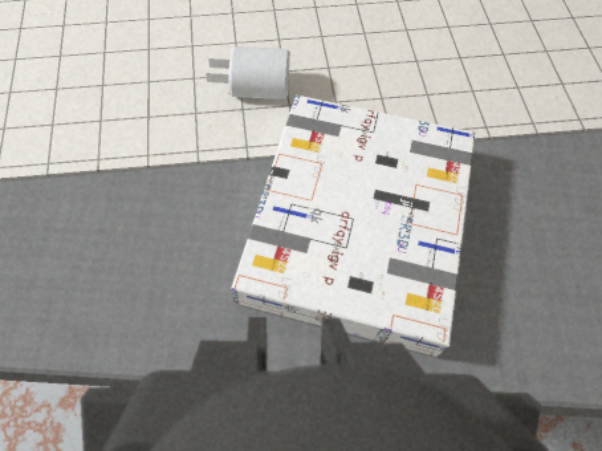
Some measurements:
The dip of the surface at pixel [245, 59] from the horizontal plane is 2°.
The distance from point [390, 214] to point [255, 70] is 123 millimetres.
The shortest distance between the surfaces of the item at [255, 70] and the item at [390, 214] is 11 millimetres.
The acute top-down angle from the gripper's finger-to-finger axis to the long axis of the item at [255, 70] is 4°.
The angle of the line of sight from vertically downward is 29°.
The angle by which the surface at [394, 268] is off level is 0°.
